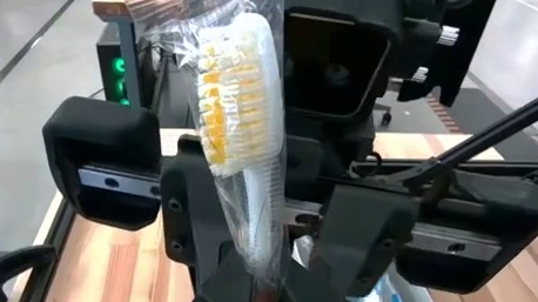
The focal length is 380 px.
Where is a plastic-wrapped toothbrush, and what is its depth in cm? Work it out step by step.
Pixel: (240, 95)
Endpoints: (203, 148), (282, 144)
Size in the image = √((282 − 203)² + (148 − 144)²) = 79 px
Physical size ≈ 1.8 cm
Depth = focal length × physical size / size in the image = 380 × 1.8 / 79 = 8.7 cm
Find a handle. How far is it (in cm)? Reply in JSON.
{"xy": [33, 256], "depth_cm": 44.5}
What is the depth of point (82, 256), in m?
0.490
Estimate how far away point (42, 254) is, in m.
0.453
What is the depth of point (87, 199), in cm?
17.3
